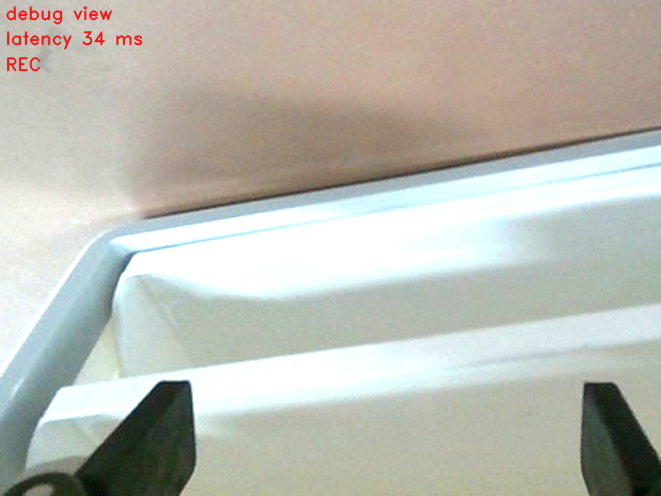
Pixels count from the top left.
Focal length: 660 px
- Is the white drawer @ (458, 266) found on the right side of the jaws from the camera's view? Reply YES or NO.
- YES
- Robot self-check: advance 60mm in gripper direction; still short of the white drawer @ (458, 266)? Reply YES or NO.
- YES
